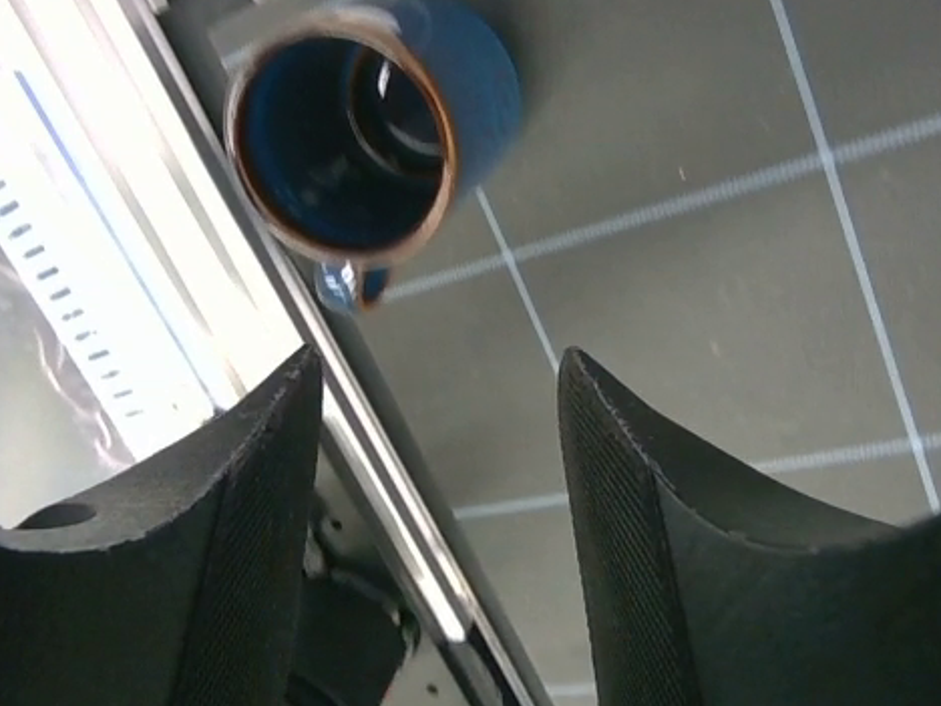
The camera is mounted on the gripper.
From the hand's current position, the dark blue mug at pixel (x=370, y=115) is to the left.
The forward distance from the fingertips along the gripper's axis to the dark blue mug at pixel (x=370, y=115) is 12.6 cm.
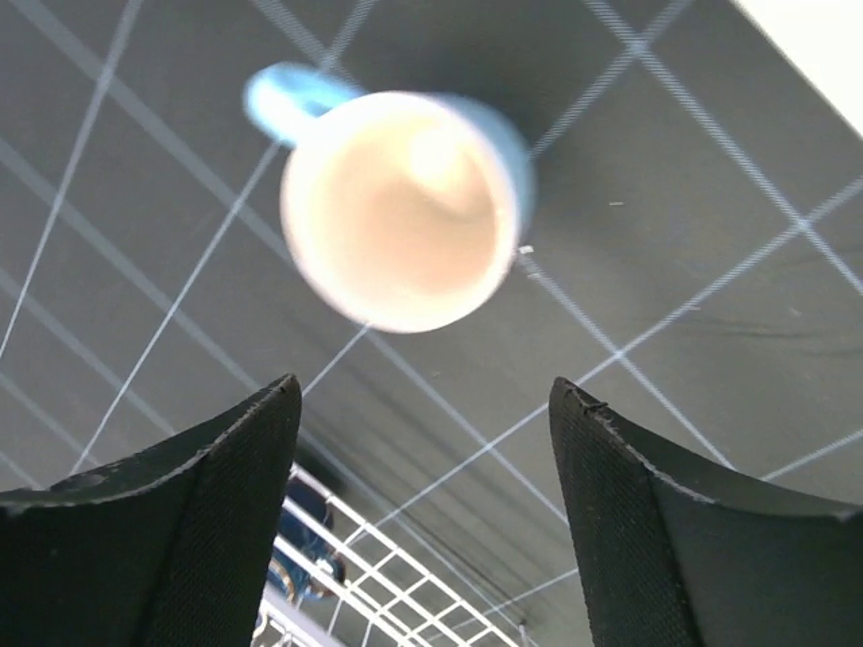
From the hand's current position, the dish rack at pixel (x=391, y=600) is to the left.
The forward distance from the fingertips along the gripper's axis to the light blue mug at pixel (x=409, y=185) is 14.4 cm.
